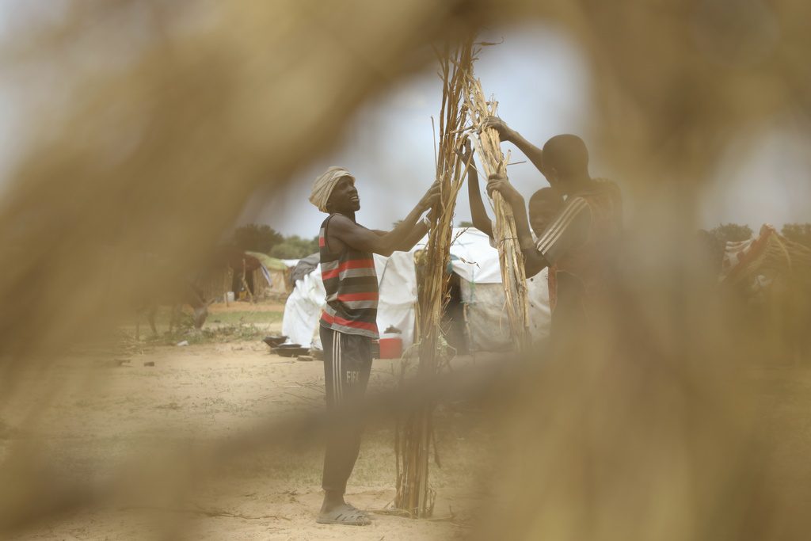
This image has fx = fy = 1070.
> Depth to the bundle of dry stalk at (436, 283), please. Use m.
Around 5.02 m.
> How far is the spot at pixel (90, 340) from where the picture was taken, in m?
Somewhere near 2.40 m.
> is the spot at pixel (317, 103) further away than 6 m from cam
No
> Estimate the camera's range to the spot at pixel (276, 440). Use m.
Maybe 2.50 m.
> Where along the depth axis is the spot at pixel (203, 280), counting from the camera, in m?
Somewhere near 2.45 m.
